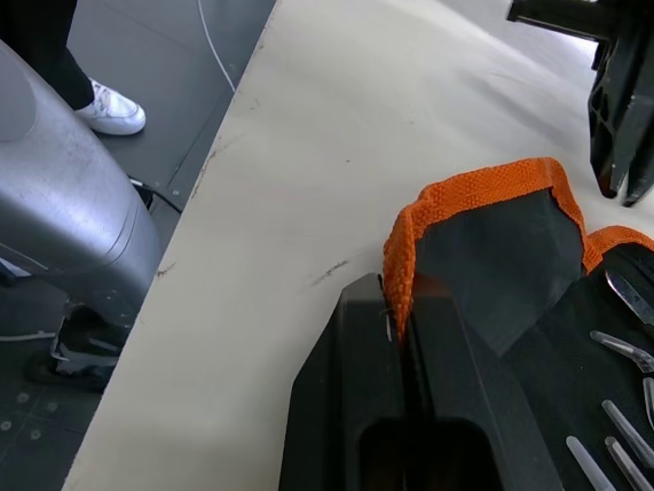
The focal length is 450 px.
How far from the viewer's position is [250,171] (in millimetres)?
138

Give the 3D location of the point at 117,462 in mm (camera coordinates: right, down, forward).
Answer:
(-41, 42, 87)

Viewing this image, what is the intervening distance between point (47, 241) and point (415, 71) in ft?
0.810

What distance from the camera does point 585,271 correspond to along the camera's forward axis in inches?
6.13

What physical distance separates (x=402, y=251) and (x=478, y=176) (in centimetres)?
4.9

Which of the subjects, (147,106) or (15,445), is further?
(147,106)

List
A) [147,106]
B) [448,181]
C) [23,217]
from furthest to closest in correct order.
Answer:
[147,106] → [23,217] → [448,181]

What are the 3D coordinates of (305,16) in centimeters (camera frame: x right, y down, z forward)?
(-0.9, -9.9, 19.5)

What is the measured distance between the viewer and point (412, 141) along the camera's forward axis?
178 millimetres

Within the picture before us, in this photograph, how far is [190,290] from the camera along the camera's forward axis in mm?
111

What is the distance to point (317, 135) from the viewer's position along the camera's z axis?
158 millimetres

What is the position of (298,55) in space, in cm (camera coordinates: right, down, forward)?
(-1.1, -7.5, 17.9)

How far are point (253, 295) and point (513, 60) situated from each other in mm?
220

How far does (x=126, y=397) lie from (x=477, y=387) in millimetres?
71

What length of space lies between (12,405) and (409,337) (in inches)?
31.78

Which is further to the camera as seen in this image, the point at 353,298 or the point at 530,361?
the point at 530,361

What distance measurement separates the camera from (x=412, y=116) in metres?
0.188

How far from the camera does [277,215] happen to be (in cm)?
13.3

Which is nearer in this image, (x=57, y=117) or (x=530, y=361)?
(x=530, y=361)

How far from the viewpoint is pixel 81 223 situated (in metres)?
0.298

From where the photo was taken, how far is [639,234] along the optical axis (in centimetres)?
17.8

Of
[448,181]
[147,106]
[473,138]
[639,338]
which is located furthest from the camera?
[147,106]

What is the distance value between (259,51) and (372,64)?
2.07 inches
